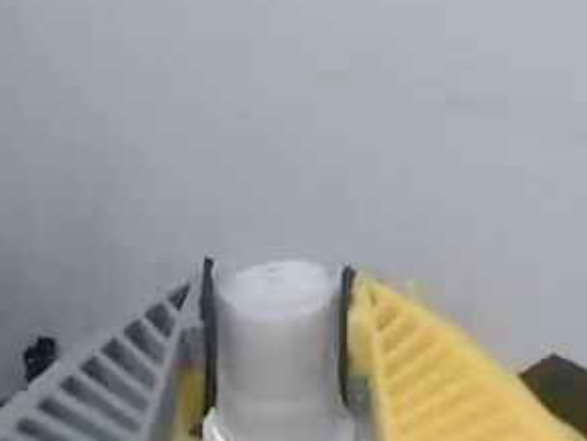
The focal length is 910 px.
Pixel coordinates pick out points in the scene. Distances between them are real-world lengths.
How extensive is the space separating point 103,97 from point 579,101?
78.6 centimetres

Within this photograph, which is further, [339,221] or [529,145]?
[339,221]

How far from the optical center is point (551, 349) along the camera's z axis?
83.0 centimetres

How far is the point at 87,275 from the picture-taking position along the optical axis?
1506 mm

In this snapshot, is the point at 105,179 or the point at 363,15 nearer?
the point at 363,15

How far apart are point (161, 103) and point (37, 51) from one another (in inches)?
12.75

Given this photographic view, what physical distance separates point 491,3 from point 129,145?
2.230ft

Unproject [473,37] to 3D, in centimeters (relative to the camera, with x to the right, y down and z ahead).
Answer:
(16.1, -16.3, 79.5)

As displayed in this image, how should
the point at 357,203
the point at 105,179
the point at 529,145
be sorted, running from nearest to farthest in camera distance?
the point at 529,145, the point at 357,203, the point at 105,179

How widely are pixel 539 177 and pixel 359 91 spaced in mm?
223

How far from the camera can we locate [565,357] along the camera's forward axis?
0.821 meters

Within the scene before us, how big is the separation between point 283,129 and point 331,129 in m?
0.083

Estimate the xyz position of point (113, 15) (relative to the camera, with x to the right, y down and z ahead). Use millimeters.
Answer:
(-250, -283, 1246)

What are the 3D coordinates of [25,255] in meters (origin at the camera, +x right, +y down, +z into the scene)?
(-0.479, 0.060, 1.664)

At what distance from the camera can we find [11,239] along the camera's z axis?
1.689 m

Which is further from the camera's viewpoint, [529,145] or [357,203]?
[357,203]

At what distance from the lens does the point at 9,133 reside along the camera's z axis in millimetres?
1589

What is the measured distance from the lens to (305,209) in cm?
104.2

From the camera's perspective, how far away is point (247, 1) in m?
1.022

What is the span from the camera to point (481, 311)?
887 millimetres

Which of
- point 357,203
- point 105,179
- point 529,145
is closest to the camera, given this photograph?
point 529,145

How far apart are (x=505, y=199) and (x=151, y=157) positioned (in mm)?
606

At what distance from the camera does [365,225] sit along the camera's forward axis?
97.4cm
